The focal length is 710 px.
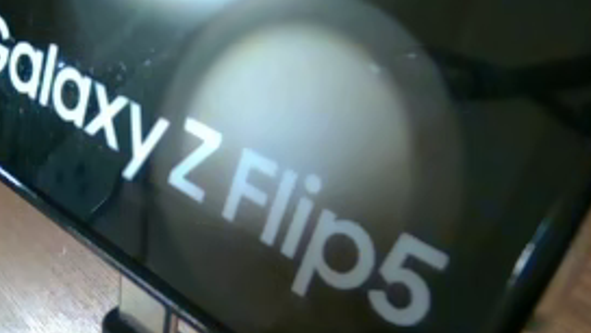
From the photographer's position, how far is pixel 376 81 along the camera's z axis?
0.069 meters

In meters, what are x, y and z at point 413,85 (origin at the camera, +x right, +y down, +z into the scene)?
(0.010, -0.007, 0.068)

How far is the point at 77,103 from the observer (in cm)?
8.5

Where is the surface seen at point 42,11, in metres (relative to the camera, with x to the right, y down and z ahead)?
(-0.032, -0.020, 0.086)

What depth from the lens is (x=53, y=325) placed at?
389 mm

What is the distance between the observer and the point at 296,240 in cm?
7.2

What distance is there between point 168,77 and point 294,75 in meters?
0.015

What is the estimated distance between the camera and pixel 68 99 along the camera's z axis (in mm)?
85

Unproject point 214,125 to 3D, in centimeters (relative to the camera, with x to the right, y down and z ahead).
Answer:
(-0.9, -0.4, 7.6)

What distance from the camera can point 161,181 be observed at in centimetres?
7.9

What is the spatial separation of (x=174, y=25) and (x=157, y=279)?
0.094 ft

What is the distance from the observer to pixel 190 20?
0.077 m

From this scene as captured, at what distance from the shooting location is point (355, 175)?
70 mm

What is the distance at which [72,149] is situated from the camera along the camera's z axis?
0.085 meters
